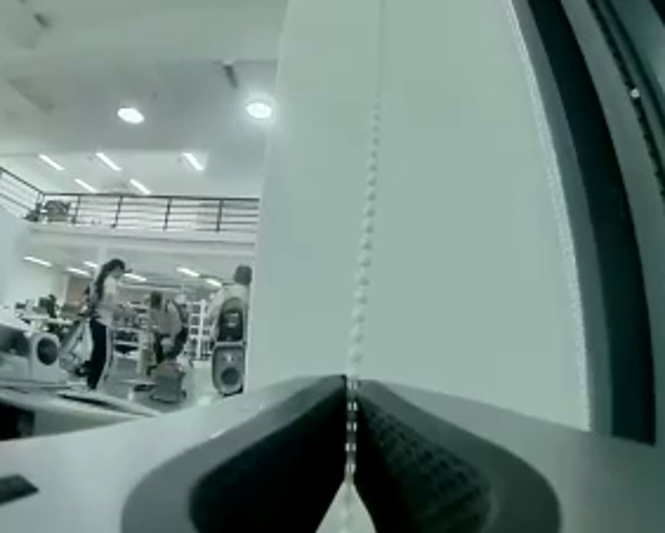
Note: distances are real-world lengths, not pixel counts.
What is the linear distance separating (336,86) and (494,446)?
0.909 ft

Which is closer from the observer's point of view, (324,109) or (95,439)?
(95,439)

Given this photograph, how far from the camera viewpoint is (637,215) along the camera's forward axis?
20.3 cm

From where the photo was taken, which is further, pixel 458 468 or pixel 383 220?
pixel 383 220

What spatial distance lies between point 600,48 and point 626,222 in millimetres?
149

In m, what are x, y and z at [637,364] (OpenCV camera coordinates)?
(0.204, 0.075, 0.195)

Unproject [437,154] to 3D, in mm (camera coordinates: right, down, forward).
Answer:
(81, -85, 257)

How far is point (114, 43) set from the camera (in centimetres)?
152.5

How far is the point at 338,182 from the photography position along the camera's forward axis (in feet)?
0.838

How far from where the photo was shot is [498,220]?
0.808 feet

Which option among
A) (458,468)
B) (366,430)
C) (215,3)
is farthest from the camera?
(215,3)

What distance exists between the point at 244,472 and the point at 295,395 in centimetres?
2.9

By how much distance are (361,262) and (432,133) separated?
119 millimetres

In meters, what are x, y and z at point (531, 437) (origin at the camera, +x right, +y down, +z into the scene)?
(0.044, 0.040, 0.072)

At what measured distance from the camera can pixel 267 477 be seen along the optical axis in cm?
7.9

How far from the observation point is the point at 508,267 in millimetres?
239

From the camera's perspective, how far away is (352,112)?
0.265 meters

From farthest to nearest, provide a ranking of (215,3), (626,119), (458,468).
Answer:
(215,3) > (626,119) > (458,468)

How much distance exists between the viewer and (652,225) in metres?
0.192

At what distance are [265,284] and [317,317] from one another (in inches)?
1.65

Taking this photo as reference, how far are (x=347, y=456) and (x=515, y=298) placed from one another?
0.594 feet

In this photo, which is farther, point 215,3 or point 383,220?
point 215,3

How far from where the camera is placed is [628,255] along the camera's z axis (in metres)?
0.209
